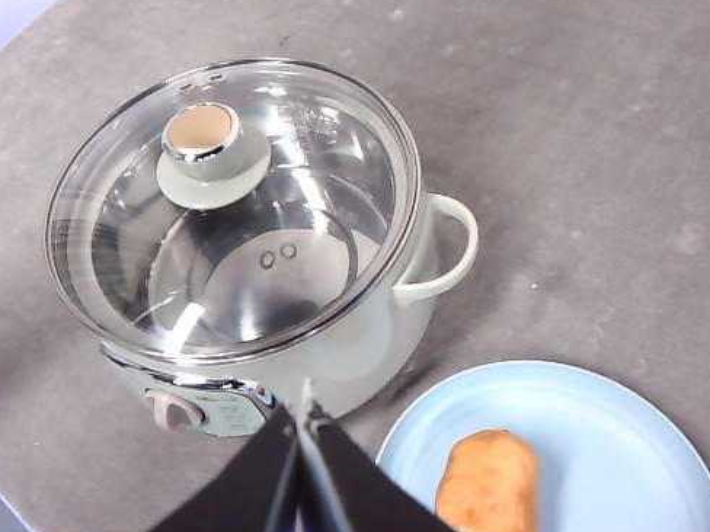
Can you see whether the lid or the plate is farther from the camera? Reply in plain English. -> the lid
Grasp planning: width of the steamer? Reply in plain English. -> 235 mm, roughly.
